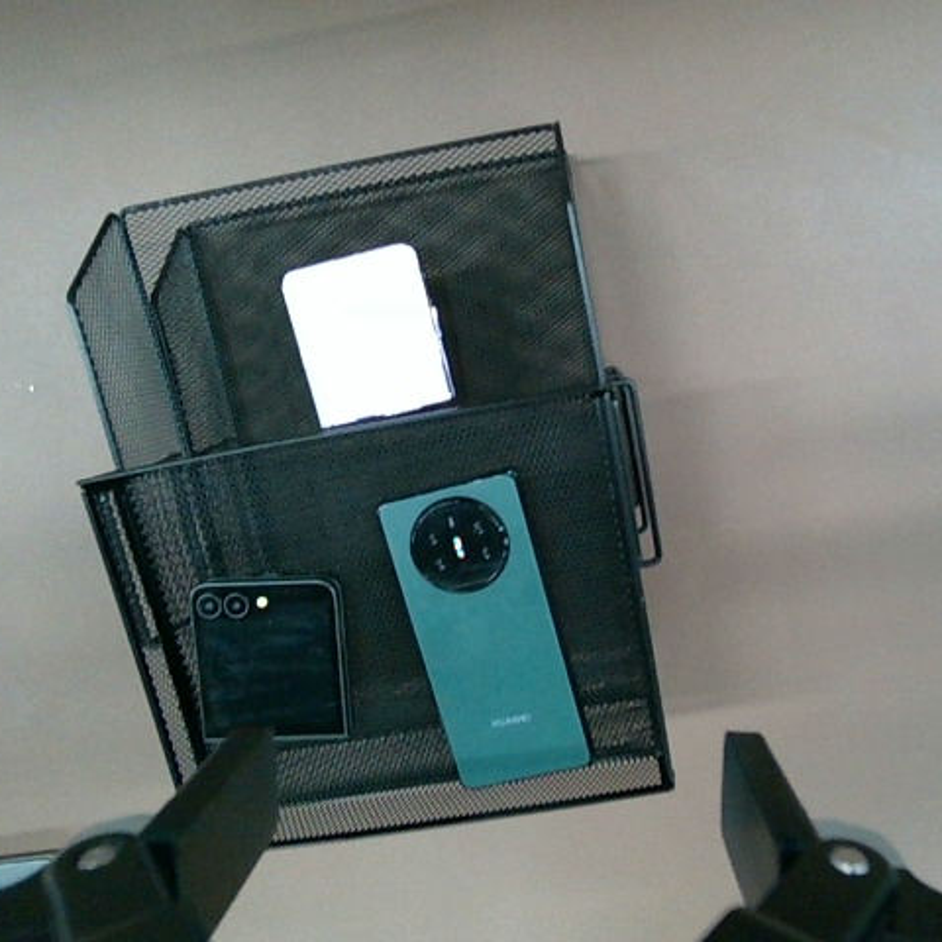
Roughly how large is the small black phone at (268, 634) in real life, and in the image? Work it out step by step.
Actual size: about 7.9 cm
Edges: (265, 577), (273, 729)
Size in the image = sqrt((273 - 265)^2 + (729 - 577)^2) = 152 px
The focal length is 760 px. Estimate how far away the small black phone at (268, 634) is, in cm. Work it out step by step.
Depth = focal length * actual size / size in the image = 760 * 7.9 / 152 = 39.5 cm
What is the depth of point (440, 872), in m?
0.55
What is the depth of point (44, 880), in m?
0.10
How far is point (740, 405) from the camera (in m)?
0.48
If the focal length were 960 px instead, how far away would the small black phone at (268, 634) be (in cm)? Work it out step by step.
Depth = focal length * actual size / size in the image = 960 * 7.9 / 152 = 49.9 cm
